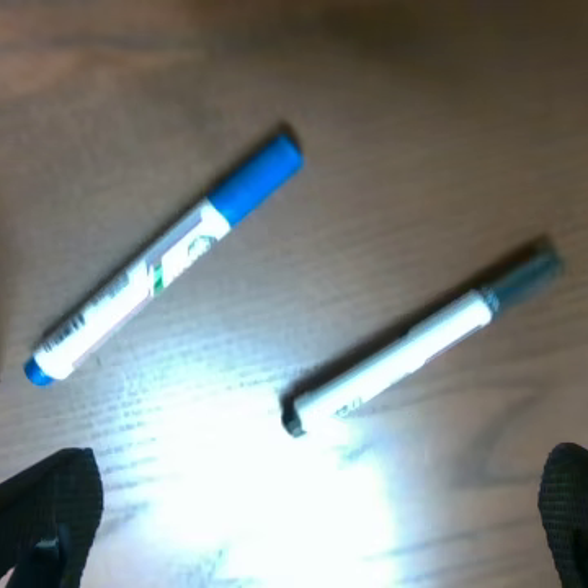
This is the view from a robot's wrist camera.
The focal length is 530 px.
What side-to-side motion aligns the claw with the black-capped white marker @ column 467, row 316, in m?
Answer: right by 0.064 metres
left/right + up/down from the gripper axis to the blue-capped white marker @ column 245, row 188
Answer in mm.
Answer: left by 27 millimetres, up by 23 millimetres
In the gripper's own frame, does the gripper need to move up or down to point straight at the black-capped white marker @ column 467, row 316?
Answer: down
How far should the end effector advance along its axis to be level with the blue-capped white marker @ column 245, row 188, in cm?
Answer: ~12.9 centimetres
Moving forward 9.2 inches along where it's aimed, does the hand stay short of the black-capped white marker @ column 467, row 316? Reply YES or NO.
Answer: NO
